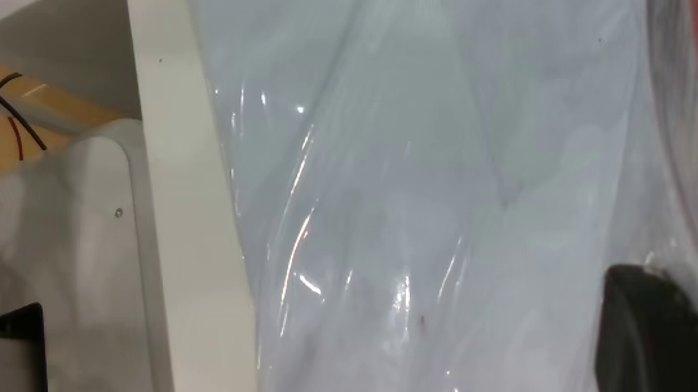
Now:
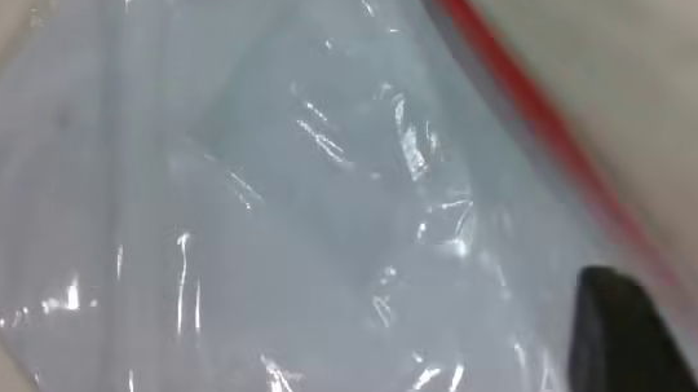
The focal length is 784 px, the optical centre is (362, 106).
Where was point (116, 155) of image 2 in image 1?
[398, 69]
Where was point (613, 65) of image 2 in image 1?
out of view
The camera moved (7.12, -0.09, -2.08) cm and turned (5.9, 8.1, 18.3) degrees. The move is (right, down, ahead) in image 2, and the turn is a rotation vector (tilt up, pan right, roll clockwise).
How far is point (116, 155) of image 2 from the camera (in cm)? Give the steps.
Match in image 1: (398, 69)
Lens distortion: small
Corrected for the turn = (398, 69) rotated by (-5.9, -8.1, -18.3) degrees = (288, 157)
Disparity in x = 288 - 116 = 172 px
Pixels from centre = 288 - 362 = -74 px
Depth = (focal length × move right - pixels from centre × move ahead) / disparity = (784 × 7.12 - (-74) × (-2.08)) / 172 = (5582.08 - 153.92) / 172 = 5428.16 / 172 = 31.6 cm
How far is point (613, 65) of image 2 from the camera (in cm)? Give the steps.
Match in image 1: out of view, so can't triangulate
Depth ≈ 25.0 cm
